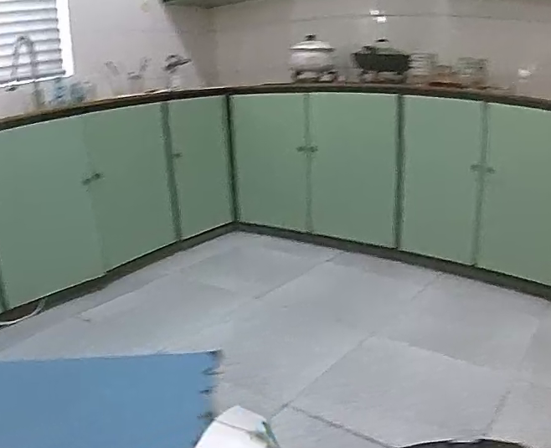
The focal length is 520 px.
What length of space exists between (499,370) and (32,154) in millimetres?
1740

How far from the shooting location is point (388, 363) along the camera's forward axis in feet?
4.70

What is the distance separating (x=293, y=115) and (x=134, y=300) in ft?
3.67

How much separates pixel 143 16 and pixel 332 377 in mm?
2281

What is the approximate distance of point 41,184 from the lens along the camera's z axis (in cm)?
180.4

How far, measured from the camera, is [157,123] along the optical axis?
2.23 meters

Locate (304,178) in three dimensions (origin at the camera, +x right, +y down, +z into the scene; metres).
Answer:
(0.137, -0.216, 2.432)

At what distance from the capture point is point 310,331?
5.335ft

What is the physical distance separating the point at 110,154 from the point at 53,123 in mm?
300

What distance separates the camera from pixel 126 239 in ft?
7.11

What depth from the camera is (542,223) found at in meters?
1.79

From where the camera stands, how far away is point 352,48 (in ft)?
8.65

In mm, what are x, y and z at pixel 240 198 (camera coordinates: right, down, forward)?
(-179, -138, 2699)

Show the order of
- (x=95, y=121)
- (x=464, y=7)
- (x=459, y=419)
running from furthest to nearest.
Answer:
(x=464, y=7) → (x=95, y=121) → (x=459, y=419)

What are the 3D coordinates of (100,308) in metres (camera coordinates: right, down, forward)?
(-0.666, 0.308, 1.865)

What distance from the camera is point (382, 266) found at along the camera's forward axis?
2165mm

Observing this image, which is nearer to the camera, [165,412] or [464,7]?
[165,412]

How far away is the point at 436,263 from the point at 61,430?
1939 millimetres

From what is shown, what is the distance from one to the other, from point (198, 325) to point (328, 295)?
19.97 inches

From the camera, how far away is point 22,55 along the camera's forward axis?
6.776 feet

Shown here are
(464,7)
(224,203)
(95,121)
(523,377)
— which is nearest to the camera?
(523,377)

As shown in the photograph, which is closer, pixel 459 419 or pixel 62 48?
pixel 459 419

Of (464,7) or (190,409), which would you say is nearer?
(190,409)
